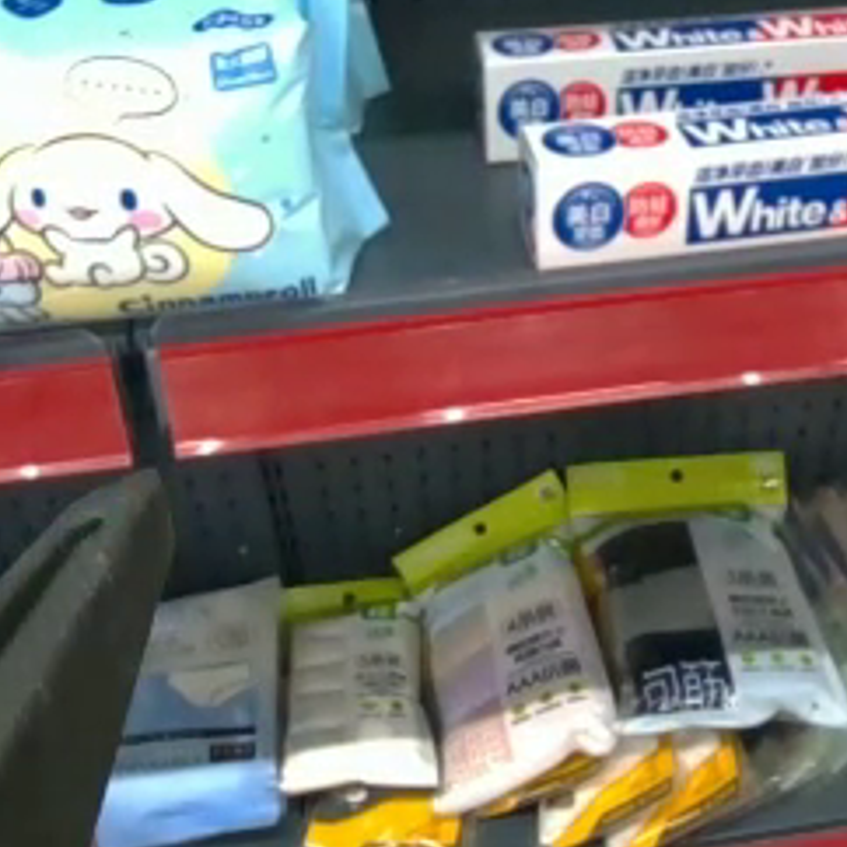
With the smaller pack @ (715, 652) as the reference, the blue-and-white pack @ (8, 148) lies to the left in the picture.
Measured against the blue-and-white pack @ (8, 148), the white pack @ (722, 61) falls to the right in the image.
For the white pack @ (722, 61) versus the smaller pack @ (715, 652) in the camera frame, the vertical direction is up.
toward the smaller pack @ (715, 652), the camera-relative depth direction for the blue-and-white pack @ (8, 148): farther
The answer for where the blue-and-white pack @ (8, 148) is vertically in the image relative to the smaller pack @ (715, 652) is up.
